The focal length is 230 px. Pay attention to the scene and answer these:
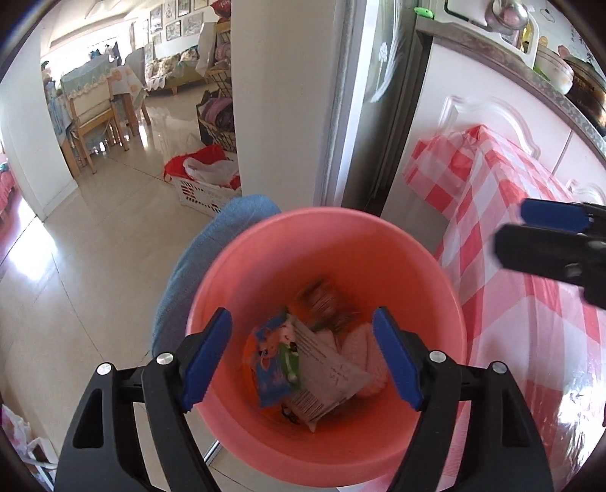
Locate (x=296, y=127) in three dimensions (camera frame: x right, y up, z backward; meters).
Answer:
(-0.011, 0.176, -0.303)

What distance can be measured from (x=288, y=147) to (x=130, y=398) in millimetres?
360

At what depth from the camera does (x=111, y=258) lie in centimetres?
77.2

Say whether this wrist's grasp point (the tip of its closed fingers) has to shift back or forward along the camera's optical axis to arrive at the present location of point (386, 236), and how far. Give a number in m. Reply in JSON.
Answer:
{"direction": "forward", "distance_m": 0.084}

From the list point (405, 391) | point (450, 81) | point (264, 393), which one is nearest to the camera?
point (405, 391)

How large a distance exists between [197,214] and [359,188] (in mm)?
701

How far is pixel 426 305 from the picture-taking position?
0.199 meters

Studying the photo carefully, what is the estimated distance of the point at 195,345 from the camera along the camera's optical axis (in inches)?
3.06

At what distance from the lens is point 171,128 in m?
1.649

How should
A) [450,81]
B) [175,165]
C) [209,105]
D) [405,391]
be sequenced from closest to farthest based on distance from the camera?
[405,391], [450,81], [175,165], [209,105]

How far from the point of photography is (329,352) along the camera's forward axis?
0.835 ft

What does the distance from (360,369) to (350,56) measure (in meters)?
0.345

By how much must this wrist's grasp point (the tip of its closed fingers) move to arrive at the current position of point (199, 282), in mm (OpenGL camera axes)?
(-99, 4, -71)

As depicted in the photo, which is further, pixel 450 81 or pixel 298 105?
pixel 450 81

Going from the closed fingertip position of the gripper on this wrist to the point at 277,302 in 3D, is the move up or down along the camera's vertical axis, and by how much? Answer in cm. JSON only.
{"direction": "down", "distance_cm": 3.2}

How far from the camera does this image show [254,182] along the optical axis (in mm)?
469

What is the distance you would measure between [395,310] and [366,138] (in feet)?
1.414

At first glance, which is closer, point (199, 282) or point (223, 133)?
point (199, 282)

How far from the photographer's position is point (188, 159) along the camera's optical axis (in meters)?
0.843

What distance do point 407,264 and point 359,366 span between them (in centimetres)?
13.5

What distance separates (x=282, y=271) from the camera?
0.250 meters

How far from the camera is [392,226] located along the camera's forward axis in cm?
20.9

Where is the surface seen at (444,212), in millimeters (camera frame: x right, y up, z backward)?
(344, 93, -497)

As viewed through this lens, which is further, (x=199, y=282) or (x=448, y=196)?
(x=448, y=196)

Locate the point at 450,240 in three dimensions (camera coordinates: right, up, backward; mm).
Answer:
(240, 15, -331)

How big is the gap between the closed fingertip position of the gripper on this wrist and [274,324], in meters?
0.174

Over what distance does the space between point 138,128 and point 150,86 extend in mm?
2243
